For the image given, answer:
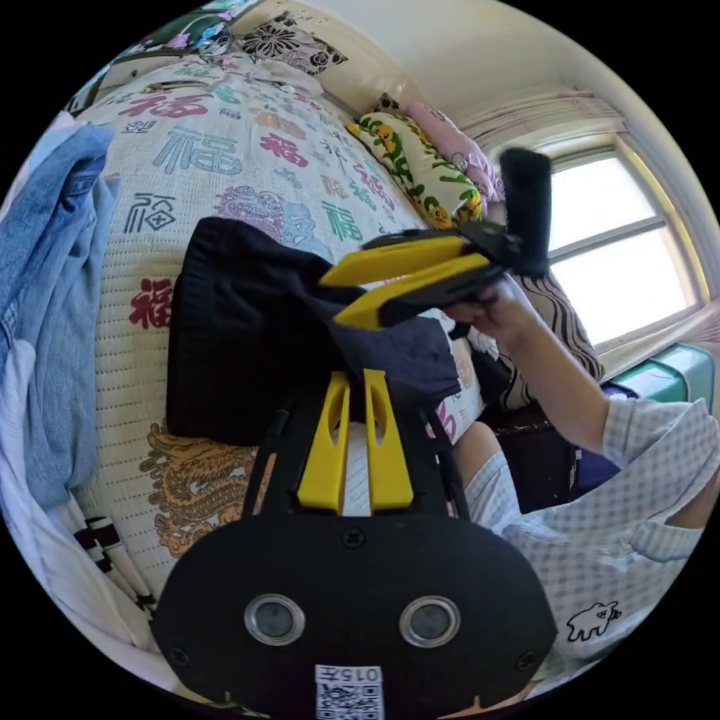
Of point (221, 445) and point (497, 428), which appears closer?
point (221, 445)

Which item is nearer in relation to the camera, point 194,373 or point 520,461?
point 194,373

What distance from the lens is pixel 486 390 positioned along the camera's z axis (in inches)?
29.83

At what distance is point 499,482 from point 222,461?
561mm

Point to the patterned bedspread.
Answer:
(216,155)

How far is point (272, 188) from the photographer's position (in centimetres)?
26.0

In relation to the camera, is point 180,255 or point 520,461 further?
point 520,461

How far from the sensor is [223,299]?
0.509 ft

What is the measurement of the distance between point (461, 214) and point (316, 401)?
1.325m

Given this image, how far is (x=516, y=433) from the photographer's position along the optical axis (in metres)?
0.682

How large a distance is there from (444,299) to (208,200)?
10.99 inches

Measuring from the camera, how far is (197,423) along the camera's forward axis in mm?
130

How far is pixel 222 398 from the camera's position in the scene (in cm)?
14.6

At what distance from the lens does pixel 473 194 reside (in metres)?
0.787

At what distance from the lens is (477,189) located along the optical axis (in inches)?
33.36

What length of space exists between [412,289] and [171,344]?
17.8cm

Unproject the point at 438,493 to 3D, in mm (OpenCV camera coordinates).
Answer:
(25, 43, 59)

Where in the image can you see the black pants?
[247,334]

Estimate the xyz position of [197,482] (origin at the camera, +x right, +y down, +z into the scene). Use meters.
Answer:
(-0.122, 0.091, 0.121)
